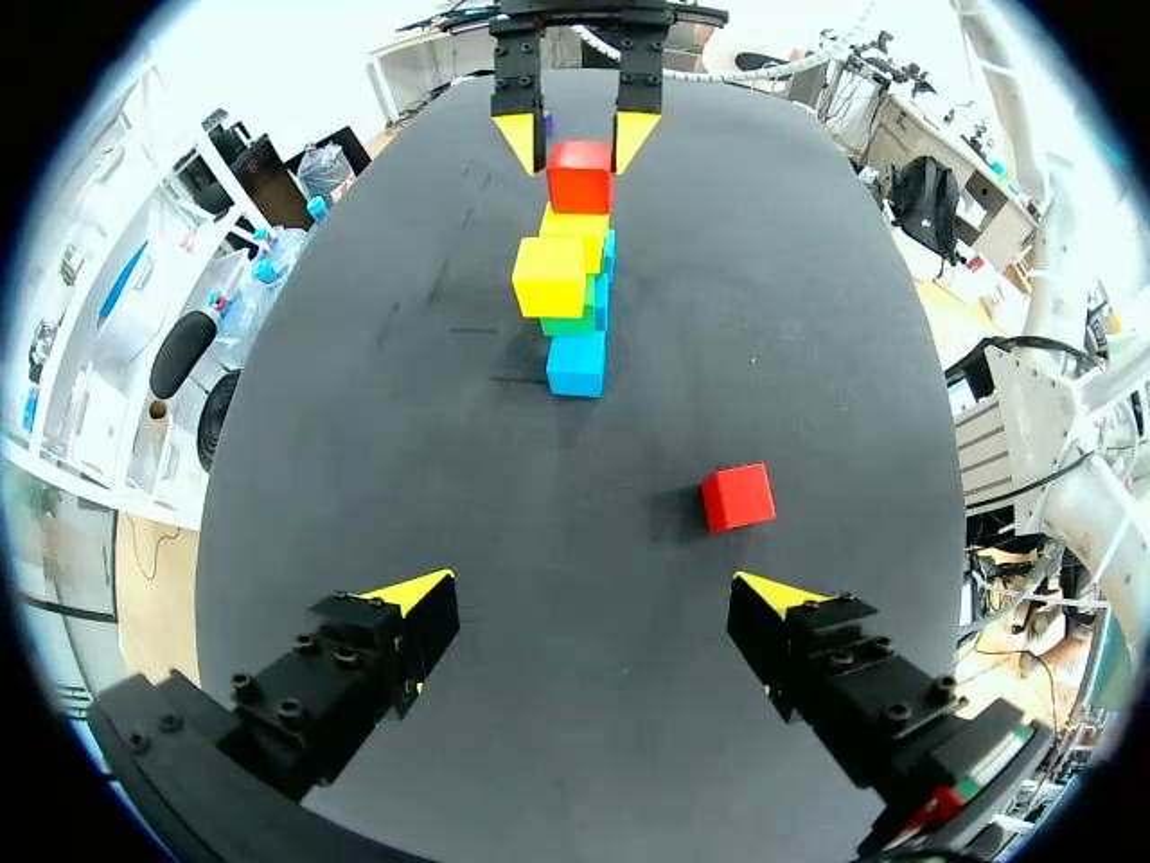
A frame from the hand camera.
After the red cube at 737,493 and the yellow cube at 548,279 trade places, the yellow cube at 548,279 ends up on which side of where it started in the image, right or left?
Right
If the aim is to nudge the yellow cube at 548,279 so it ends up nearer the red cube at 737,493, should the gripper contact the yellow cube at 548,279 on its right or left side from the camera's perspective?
Left
